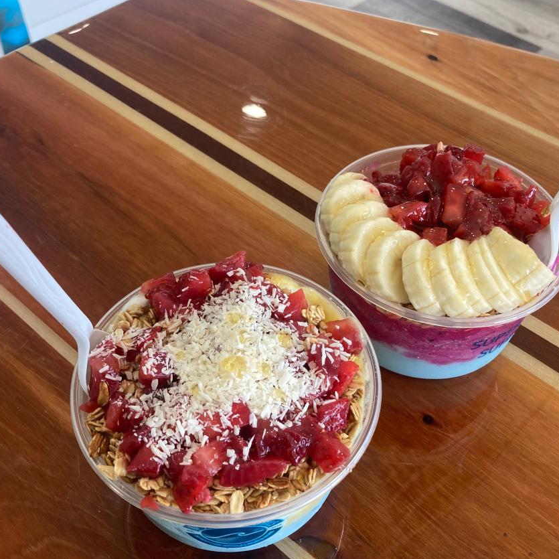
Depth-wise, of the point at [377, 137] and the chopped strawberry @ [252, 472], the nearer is the chopped strawberry @ [252, 472].
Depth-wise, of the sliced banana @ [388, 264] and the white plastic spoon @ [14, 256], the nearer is the white plastic spoon.
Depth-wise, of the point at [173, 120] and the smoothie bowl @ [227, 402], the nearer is the smoothie bowl @ [227, 402].
